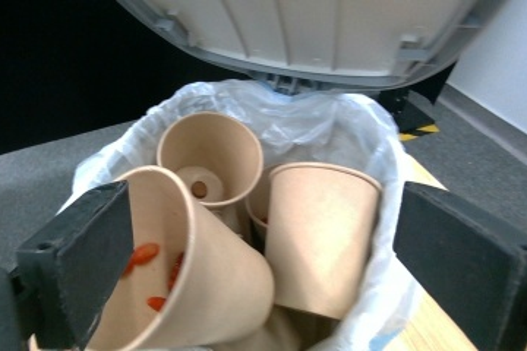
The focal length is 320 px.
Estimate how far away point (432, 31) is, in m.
0.15
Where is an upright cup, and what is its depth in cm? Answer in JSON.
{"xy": [321, 234], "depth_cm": 17.5}
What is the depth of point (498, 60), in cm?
131.7
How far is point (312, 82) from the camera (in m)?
0.25
